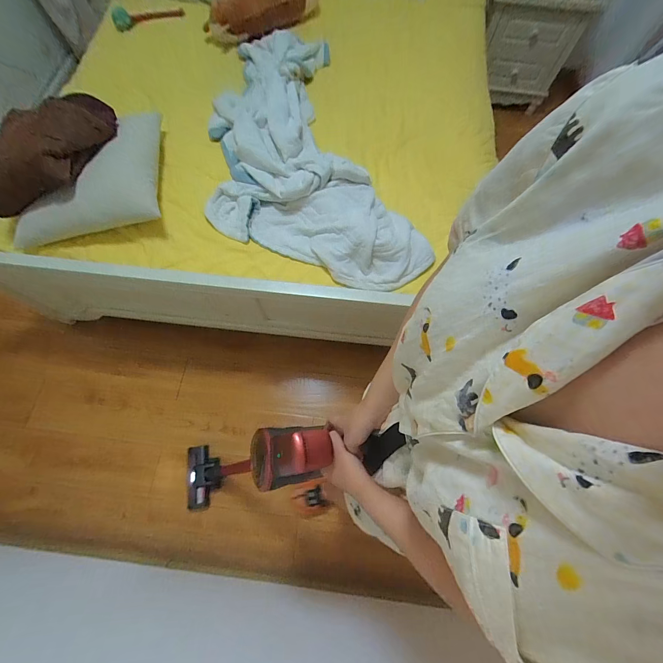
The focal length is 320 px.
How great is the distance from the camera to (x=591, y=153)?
192 mm

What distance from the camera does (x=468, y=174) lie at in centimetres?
118.3

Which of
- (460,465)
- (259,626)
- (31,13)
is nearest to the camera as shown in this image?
(460,465)

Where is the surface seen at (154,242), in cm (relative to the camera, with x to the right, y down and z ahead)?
(-55.3, -27.8, 101.2)

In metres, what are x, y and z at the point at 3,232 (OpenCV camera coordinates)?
(-1.022, -0.308, 1.013)

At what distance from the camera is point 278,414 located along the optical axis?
1366 mm

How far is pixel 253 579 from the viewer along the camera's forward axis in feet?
3.79

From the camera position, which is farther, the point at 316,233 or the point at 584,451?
the point at 316,233

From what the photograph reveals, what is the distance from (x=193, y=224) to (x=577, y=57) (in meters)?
1.70

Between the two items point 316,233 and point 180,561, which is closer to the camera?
point 316,233

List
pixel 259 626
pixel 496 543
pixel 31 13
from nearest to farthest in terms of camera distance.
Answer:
pixel 496 543 → pixel 259 626 → pixel 31 13

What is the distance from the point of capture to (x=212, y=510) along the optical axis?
1.24 meters

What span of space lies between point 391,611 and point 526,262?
50.90 inches

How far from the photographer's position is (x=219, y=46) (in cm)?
122.9

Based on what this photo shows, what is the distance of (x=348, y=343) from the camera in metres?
1.32

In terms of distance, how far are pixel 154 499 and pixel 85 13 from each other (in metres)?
2.39

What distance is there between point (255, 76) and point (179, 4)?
570 millimetres

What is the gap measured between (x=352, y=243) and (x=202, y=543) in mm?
1195

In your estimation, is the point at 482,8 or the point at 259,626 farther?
the point at 482,8

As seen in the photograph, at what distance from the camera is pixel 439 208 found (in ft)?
4.10

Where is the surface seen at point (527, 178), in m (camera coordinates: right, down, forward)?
(0.153, -0.120, 0.254)

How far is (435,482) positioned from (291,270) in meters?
0.82

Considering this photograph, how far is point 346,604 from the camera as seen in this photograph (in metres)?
1.07
